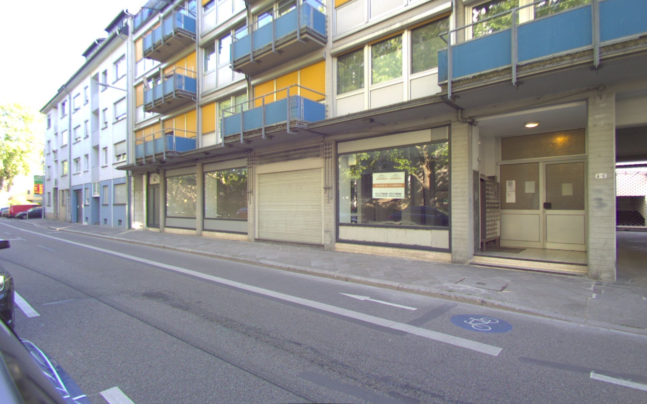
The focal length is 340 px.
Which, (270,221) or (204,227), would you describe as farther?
(204,227)

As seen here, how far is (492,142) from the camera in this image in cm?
952

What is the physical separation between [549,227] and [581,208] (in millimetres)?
832

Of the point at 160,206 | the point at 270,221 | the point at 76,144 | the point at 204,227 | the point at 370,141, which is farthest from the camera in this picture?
the point at 76,144

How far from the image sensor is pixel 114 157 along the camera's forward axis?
23681mm

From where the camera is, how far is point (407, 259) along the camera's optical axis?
8746mm

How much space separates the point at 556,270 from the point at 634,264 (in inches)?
76.3

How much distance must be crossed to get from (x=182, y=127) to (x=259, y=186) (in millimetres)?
6827

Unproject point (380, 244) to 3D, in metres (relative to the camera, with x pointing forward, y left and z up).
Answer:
(9.37, -1.73, -1.19)

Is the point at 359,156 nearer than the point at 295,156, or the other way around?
the point at 359,156

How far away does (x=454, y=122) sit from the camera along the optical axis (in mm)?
7955

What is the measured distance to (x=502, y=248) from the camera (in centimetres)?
904

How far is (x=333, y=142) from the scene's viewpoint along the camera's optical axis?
1046 centimetres

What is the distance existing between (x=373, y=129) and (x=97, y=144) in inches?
1001

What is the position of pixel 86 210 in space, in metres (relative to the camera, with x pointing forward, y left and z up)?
(28.00, 19.31, -0.79)

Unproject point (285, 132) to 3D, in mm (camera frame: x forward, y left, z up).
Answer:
(10001, 970, 1990)

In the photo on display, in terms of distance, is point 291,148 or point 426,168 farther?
point 426,168

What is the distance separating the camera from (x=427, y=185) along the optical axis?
16.4 m

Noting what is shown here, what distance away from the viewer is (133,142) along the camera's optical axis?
2117 centimetres

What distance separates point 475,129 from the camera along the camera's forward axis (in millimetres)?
8029

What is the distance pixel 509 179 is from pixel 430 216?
277 inches

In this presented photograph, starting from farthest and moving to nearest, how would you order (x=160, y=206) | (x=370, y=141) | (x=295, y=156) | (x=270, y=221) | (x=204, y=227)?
(x=160, y=206), (x=204, y=227), (x=270, y=221), (x=295, y=156), (x=370, y=141)

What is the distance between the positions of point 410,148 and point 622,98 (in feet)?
14.4
